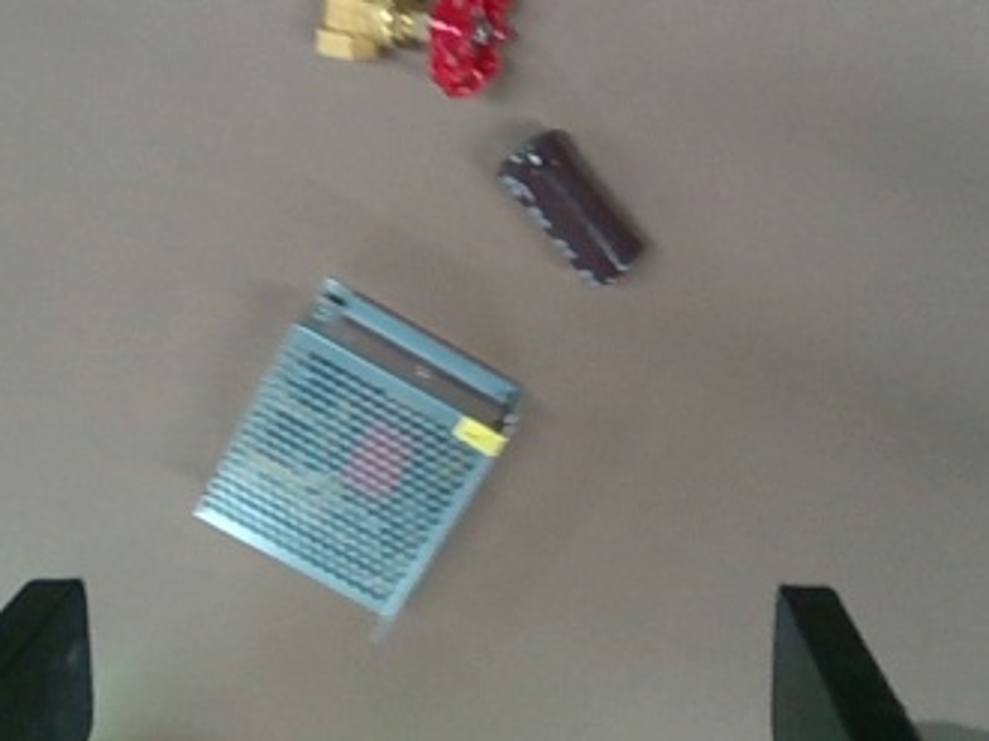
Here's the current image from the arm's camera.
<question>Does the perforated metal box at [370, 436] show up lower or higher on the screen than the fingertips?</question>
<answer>higher</answer>
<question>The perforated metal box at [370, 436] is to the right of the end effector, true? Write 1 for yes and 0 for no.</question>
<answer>0</answer>
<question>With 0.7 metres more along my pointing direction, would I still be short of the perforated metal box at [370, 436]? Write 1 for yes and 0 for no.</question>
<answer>0</answer>
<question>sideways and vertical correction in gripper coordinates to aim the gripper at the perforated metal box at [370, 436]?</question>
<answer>left: 0.047 metres, then down: 0.063 metres</answer>
